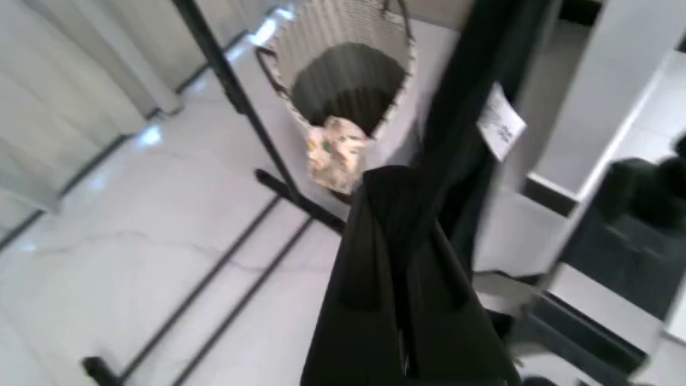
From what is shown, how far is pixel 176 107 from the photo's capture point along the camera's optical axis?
5.065 feet

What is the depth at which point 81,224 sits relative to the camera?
1.357 metres

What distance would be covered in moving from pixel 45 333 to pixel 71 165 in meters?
0.583

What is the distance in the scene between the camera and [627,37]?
624 millimetres

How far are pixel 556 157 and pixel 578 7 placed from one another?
2.517 feet

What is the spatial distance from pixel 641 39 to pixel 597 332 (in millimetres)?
466

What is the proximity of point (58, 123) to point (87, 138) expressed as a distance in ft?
0.333

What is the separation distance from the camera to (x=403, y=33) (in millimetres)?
885

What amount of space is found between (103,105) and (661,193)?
1.580 m

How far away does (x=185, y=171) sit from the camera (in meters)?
1.399

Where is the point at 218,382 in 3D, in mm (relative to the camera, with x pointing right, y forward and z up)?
(-319, 1007, -491)

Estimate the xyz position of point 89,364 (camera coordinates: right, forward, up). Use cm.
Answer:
(-68.3, 105.9, -46.5)

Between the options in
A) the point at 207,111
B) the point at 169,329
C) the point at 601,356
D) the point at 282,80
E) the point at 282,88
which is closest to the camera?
the point at 601,356

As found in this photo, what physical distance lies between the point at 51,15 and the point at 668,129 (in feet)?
6.023

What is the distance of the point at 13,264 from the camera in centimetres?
131.6

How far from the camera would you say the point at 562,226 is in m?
1.052

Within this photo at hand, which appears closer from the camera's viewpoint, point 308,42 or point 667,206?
point 667,206

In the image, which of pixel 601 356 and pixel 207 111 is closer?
pixel 601 356

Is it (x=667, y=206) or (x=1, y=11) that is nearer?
(x=667, y=206)

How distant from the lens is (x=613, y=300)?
1.637ft

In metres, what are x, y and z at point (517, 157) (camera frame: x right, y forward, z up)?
(0.535, 1.185, 0.108)

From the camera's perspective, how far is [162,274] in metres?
1.203

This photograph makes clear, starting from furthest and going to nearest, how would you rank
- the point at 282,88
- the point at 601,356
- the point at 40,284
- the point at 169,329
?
the point at 40,284 → the point at 169,329 → the point at 282,88 → the point at 601,356
